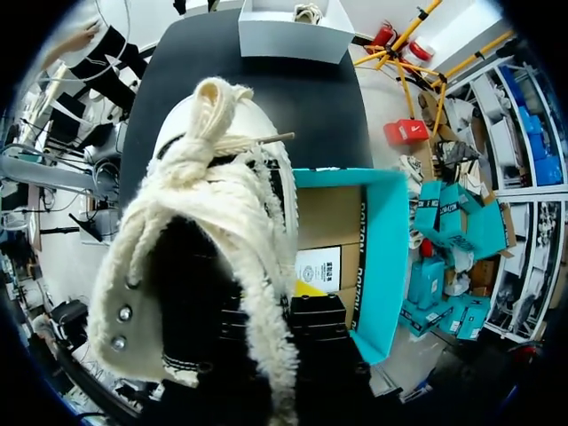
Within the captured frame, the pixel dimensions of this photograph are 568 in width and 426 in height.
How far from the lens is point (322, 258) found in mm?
411

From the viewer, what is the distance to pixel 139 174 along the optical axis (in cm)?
36.6

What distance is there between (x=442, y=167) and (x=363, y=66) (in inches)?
44.51

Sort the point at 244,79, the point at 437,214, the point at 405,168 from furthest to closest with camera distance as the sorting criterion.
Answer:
the point at 405,168 → the point at 437,214 → the point at 244,79

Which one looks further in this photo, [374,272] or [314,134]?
[314,134]

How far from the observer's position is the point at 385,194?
32.7 centimetres

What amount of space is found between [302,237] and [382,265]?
7.28 inches

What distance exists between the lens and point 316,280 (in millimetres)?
410

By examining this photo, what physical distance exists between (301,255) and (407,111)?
5.737 feet

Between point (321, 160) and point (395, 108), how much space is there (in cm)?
147.1

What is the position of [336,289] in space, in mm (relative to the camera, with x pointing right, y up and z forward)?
(126, -191, 414)

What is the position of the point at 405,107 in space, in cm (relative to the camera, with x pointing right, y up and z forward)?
(112.1, 96.6, 127.7)

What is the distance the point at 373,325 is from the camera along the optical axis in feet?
1.11

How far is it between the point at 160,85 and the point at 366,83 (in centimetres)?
157.5

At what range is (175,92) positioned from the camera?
37.3cm

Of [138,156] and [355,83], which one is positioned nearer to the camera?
[138,156]

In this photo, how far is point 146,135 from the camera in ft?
1.20

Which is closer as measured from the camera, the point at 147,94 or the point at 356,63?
the point at 147,94

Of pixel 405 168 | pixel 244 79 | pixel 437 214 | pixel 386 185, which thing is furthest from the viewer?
pixel 405 168

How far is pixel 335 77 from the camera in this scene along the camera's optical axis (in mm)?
420

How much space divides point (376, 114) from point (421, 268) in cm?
129.6

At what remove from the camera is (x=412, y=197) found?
46.52 inches

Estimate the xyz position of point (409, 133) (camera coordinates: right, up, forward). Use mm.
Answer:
(925, 578, 1073)
